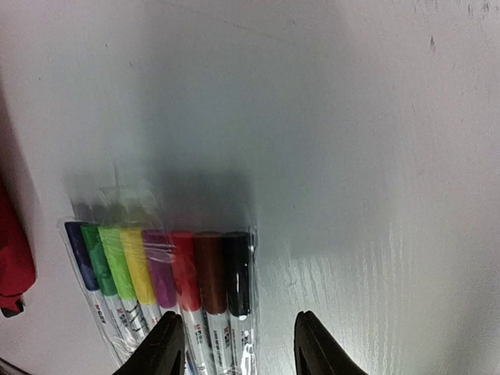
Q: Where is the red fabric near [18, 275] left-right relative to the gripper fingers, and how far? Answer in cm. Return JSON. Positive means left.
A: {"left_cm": 16.3}
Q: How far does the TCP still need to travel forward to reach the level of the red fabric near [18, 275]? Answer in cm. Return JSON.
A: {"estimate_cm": 3.5}
